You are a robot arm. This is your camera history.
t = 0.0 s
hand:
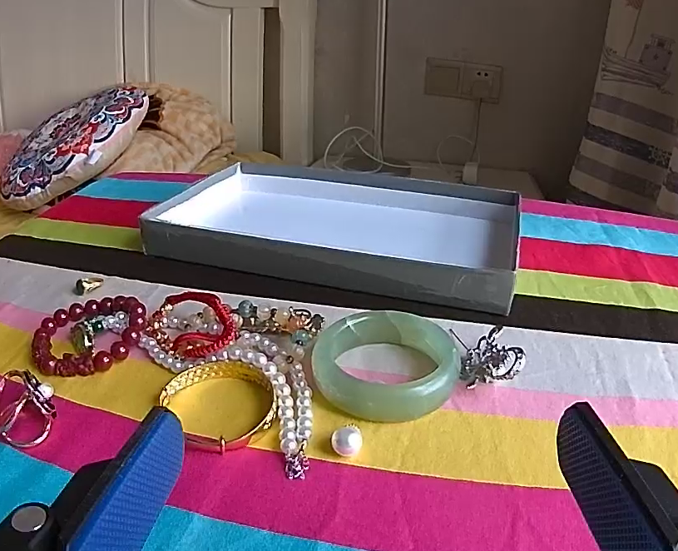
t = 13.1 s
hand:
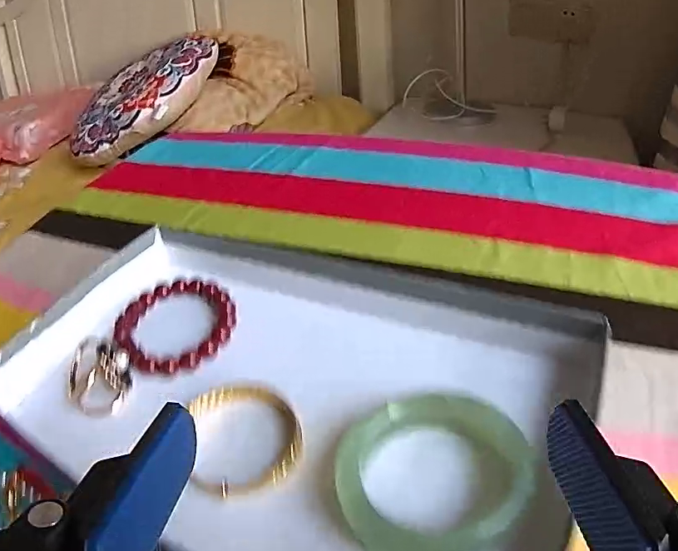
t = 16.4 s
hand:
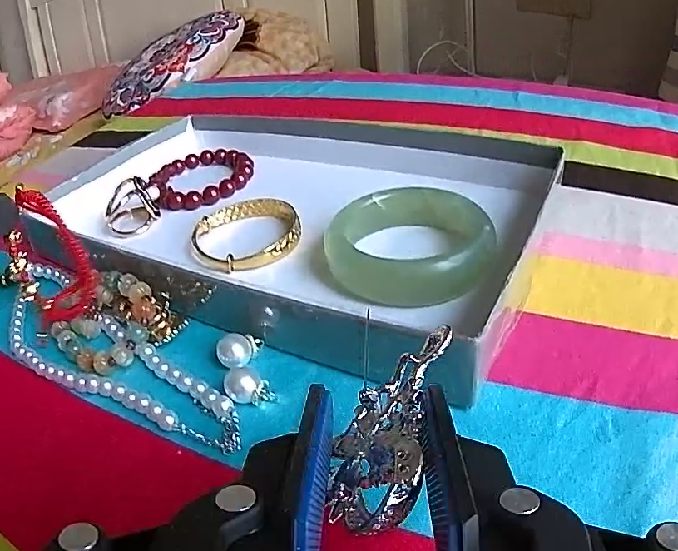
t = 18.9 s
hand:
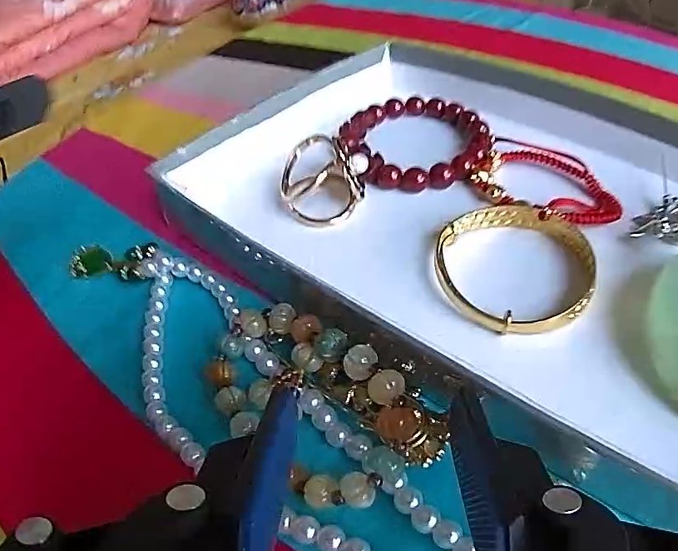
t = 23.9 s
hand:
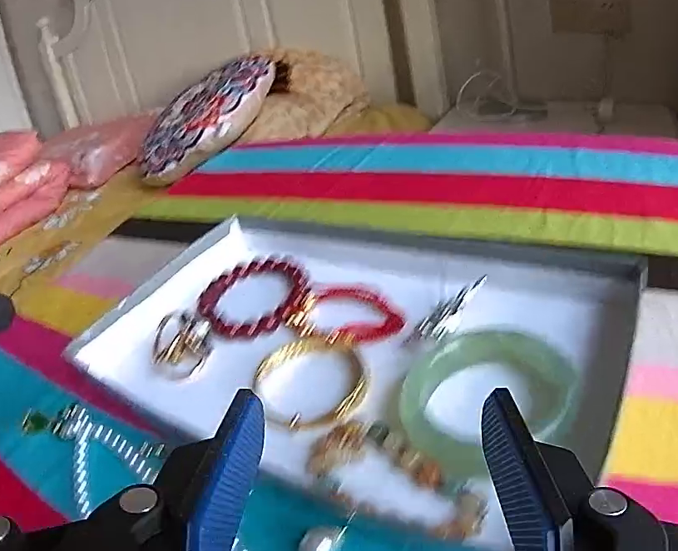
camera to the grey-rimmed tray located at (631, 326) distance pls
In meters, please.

approximately 0.208 m

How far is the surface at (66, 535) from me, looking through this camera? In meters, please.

approximately 0.071 m

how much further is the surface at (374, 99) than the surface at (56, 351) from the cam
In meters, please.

approximately 0.885 m

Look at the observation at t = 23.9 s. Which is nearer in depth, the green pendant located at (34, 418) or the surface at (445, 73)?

the green pendant located at (34, 418)

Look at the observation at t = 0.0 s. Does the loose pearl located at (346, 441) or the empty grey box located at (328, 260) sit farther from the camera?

the empty grey box

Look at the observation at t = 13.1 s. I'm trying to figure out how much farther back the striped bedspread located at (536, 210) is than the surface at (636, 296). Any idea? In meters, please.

approximately 0.097 m

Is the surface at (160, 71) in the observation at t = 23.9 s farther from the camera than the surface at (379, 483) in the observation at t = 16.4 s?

yes

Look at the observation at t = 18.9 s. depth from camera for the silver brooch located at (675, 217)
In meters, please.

approximately 0.176 m

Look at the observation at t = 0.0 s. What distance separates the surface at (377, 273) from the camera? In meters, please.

approximately 0.343 m

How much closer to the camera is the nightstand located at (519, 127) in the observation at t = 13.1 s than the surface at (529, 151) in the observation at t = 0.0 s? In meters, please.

0.199 m

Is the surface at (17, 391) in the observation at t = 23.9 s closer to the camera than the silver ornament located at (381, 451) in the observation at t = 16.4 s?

no

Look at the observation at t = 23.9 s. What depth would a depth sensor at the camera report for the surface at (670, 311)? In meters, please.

approximately 0.243 m

